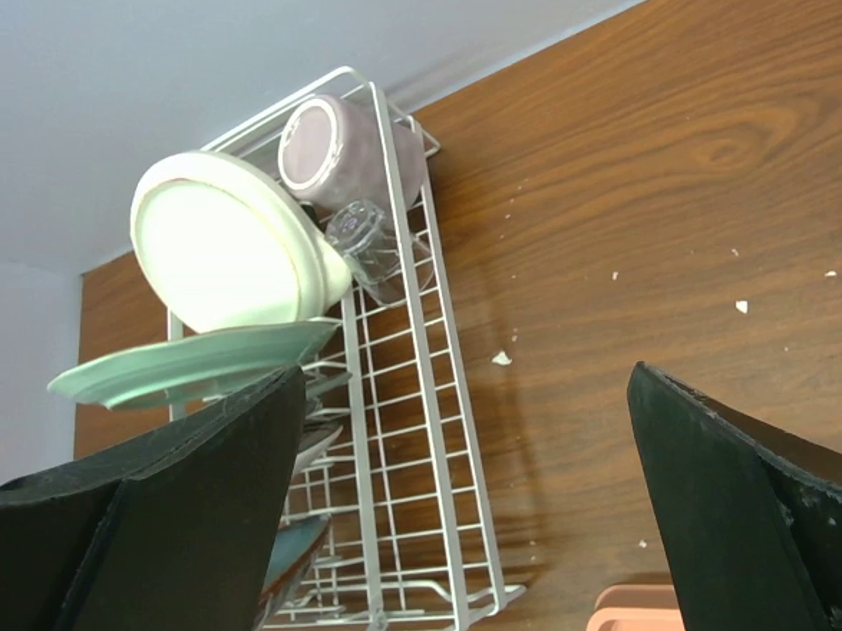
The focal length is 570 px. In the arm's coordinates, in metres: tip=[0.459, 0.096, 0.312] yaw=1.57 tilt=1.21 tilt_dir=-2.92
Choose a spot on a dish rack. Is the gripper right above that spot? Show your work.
Dish rack: at (406, 572)
Spot straight below the gripper: (676, 432)
Gap right in the image ≈ -0.218 m
Gap up in the image ≈ -0.107 m
Image right, in the arm's axes = (cos(yaw), sin(yaw)) = (cos(1.57), sin(1.57)) = (0.001, 1.000)
Image up, in the arm's axes = (-sin(yaw), cos(yaw)) = (-1.000, 0.001)
Move = gap right · image right + gap up · image up = -0.218 · (0.001, 1.000) + (-0.107) · (-1.000, 0.001) = (0.107, -0.218) m
Target = tip + move = (0.459, 0.096) + (0.107, -0.218) = (0.566, -0.122) m
Distance to move = √(0.107² + (-0.218)²) = 0.243 m
Lined up (within 0.02 m)? 0.243 ≥ 0.02, so no
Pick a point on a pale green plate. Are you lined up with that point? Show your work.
Pale green plate: at (218, 362)
Spot straight below the gripper: (676, 432)
Gap right in the image ≈ -0.242 m
Gap up in the image ≈ 0.041 m
Image right, in the arm's axes = (cos(yaw), sin(yaw)) = (cos(1.57), sin(1.57)) = (0.001, 1.000)
Image up, in the arm's axes = (-sin(yaw), cos(yaw)) = (-1.000, 0.001)
Move = gap right · image right + gap up · image up = -0.242 · (0.001, 1.000) + 0.041 · (-1.000, 0.001) = (-0.041, -0.242) m
Target = tip + move = (0.459, 0.096) + (-0.041, -0.242) = (0.418, -0.146) m
Distance to move = √((-0.041)² + (-0.242)²) = 0.245 m
Lined up (within 0.02 m)? 0.245 ≥ 0.02, so no
